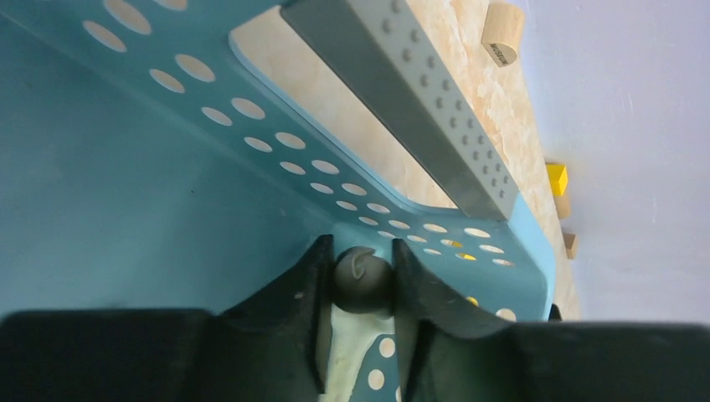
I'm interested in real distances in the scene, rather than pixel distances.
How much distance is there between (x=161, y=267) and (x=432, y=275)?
8.3 centimetres

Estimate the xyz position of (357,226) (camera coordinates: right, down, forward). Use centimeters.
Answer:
(-0.2, 1.1, 15.9)

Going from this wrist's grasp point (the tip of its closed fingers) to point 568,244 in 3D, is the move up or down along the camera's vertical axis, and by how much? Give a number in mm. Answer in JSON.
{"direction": "down", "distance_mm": 38}

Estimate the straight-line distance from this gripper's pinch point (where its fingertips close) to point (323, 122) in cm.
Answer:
5.6

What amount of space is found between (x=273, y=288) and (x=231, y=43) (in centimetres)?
5.7

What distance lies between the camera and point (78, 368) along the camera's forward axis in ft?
0.100

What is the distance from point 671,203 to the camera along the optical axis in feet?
1.240

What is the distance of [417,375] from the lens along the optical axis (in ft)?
0.232

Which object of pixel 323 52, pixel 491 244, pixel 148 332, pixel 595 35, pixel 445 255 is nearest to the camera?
pixel 148 332

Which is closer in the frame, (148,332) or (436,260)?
(148,332)

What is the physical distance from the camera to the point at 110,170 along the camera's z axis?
10.0 cm

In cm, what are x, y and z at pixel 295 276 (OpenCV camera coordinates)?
(-1.8, 2.1, 9.9)

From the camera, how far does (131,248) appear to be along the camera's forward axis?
0.348ft

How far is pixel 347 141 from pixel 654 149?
13.13 inches

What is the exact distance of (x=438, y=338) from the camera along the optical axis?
0.053 metres

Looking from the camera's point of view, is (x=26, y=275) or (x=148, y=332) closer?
(x=148, y=332)

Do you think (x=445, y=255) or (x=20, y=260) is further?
(x=445, y=255)

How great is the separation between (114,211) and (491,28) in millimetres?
251

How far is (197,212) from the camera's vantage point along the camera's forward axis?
11.9 cm

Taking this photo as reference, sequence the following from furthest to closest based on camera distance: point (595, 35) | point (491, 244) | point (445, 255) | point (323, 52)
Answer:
1. point (595, 35)
2. point (445, 255)
3. point (491, 244)
4. point (323, 52)

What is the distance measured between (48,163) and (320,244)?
0.080 meters

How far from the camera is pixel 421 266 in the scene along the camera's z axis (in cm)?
10.9

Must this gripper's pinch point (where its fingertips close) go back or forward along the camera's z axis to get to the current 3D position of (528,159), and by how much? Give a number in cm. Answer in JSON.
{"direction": "forward", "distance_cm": 18.9}

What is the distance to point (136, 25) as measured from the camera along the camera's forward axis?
71 mm

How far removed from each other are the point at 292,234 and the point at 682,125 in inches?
14.00

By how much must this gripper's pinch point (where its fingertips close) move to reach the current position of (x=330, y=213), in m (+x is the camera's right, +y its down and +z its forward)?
(-0.013, -0.014, 0.006)

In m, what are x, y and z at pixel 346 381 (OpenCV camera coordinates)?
(-0.007, 0.082, 0.163)
